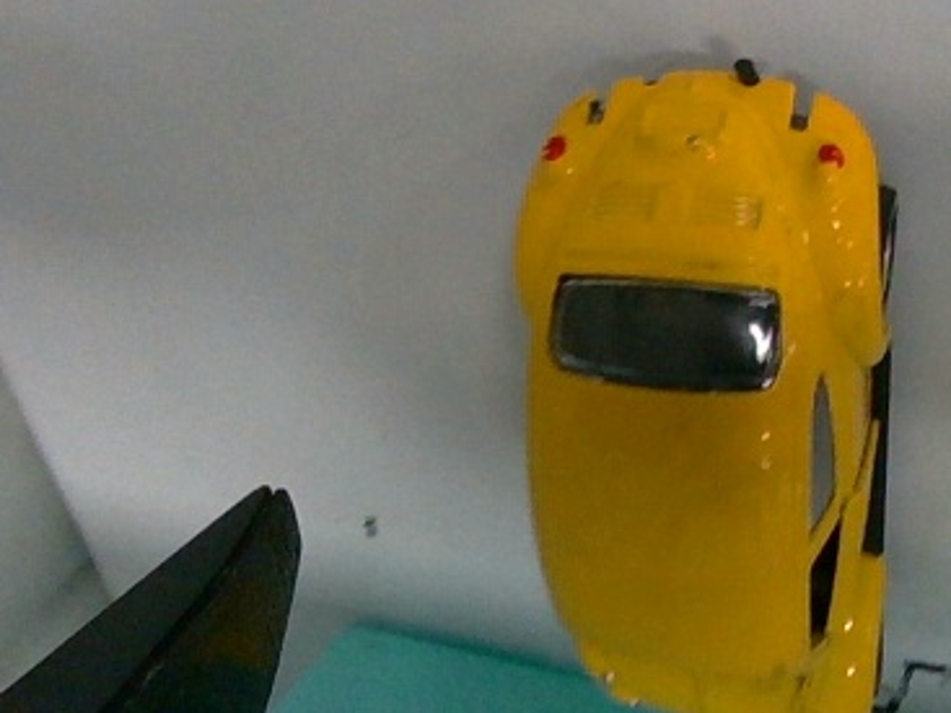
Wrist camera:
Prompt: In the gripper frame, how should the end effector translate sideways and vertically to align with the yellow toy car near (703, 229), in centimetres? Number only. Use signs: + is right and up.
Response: (0.1, 2.1)

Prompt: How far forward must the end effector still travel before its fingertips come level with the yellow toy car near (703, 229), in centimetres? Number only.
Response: 1.6

